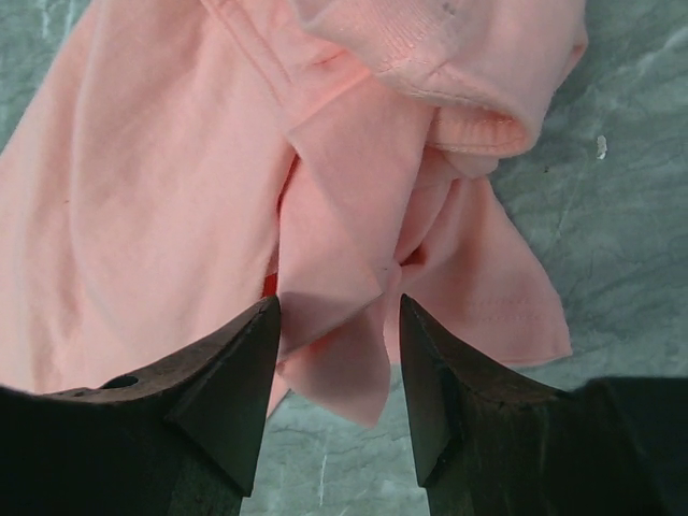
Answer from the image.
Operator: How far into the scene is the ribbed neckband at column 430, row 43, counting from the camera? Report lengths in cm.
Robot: 9.8 centimetres
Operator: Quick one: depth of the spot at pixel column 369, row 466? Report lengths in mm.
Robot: 212 millimetres
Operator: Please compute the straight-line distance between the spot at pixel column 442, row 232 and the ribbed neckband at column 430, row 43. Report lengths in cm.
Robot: 8.2 centimetres
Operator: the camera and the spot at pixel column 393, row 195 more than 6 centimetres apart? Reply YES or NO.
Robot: YES
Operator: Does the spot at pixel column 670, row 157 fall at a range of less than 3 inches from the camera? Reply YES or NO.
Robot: NO
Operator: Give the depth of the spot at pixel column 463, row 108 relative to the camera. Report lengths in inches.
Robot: 4.9 inches
